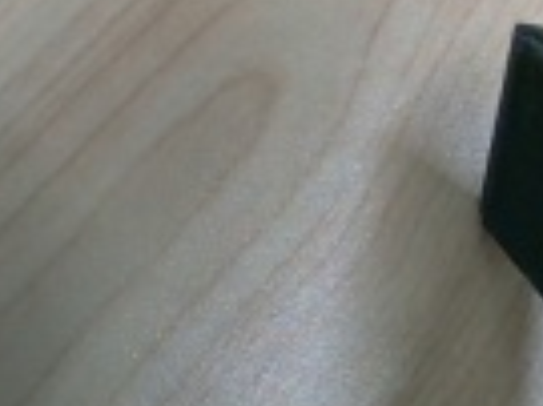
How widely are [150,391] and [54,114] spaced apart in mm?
35

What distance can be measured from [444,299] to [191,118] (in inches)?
1.40

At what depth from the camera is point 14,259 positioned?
97mm

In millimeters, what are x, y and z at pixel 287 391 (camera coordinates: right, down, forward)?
(1, 20, 99)

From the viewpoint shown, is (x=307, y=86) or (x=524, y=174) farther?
(x=307, y=86)

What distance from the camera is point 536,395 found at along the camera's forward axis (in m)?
0.10

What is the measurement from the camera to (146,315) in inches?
3.87

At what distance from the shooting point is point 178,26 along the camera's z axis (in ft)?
0.36

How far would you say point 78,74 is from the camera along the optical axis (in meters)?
0.11

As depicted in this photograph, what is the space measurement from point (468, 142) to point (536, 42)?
0.03m

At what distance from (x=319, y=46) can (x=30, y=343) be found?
5.2cm

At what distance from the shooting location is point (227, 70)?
0.11 metres

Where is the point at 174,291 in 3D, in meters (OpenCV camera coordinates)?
(-0.011, 0.010, 0.100)

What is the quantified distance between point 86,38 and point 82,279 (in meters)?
0.03

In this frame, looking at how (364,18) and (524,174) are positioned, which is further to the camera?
(364,18)

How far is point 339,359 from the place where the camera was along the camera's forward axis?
0.10m

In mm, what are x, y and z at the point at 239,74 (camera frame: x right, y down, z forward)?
(-4, -16, 110)

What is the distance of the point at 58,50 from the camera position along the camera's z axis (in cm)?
10.7

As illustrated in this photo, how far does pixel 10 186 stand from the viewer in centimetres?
10.0
